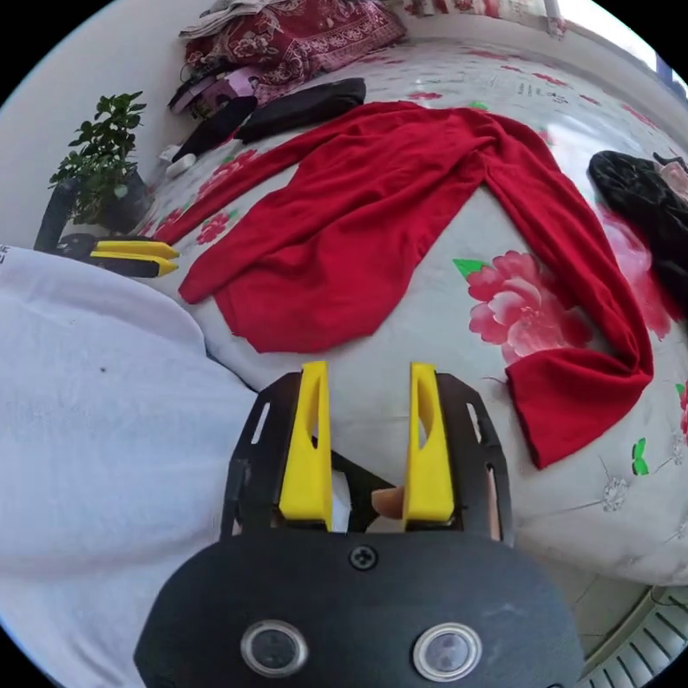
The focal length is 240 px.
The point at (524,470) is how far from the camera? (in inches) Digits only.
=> 5.5
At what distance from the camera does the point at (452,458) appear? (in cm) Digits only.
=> 6.5
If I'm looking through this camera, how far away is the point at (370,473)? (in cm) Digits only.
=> 17.8
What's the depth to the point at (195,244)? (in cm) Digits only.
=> 38.2
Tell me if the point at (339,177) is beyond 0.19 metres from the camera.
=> Yes.
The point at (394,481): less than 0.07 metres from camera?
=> No.
